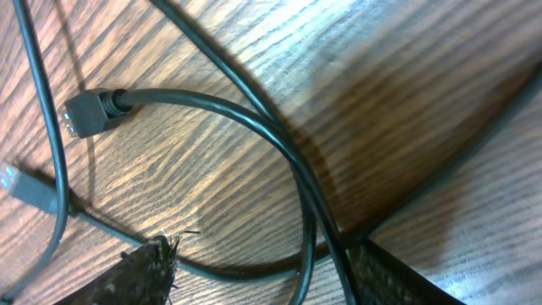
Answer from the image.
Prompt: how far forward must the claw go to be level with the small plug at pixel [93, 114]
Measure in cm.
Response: That'd be 2.8 cm.

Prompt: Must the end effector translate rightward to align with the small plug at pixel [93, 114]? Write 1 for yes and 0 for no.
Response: 0

